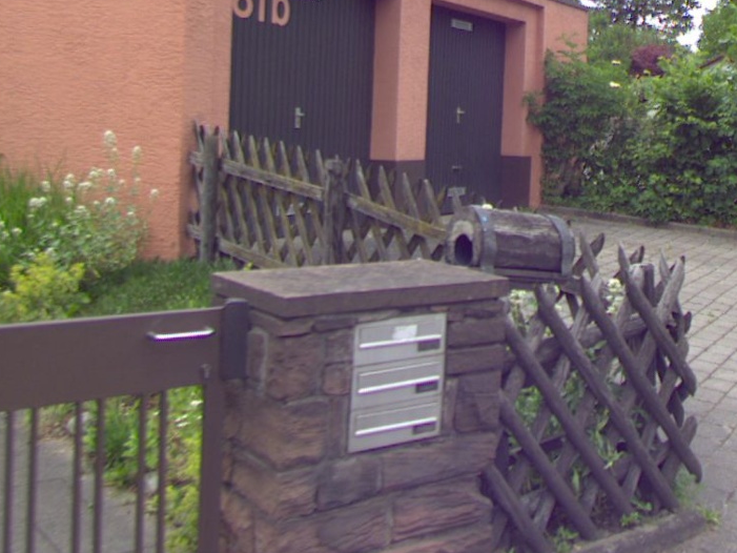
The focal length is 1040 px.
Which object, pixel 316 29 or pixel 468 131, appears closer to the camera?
pixel 316 29

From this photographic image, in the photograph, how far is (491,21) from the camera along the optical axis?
11.7 metres

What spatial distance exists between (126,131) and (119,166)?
0.23 meters

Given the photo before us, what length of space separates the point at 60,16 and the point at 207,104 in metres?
1.31

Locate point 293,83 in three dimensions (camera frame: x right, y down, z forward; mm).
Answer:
(-592, -1510, 8531)

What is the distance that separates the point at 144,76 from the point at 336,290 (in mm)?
2845

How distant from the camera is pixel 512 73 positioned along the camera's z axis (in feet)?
39.5

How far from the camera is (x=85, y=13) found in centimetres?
743

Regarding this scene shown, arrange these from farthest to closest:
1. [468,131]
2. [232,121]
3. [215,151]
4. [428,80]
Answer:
[468,131]
[428,80]
[232,121]
[215,151]

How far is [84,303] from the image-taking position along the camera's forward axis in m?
6.75

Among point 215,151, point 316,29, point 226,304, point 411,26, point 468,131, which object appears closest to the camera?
point 226,304

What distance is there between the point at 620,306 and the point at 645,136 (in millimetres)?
5624

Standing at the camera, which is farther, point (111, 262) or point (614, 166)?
point (614, 166)

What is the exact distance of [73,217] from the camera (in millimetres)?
6831

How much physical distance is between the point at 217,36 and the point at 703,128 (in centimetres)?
634

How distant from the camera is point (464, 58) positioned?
11.2 m

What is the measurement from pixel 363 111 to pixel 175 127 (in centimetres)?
275

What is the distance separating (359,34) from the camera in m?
9.34

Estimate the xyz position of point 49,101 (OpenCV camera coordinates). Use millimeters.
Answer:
(-2238, -1214, 7703)

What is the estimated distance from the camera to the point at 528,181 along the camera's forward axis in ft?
40.2

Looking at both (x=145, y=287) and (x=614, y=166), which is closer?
(x=145, y=287)

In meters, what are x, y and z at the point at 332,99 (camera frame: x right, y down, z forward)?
(-0.30, -1.47, 9.00)

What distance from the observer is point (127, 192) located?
7.29 meters
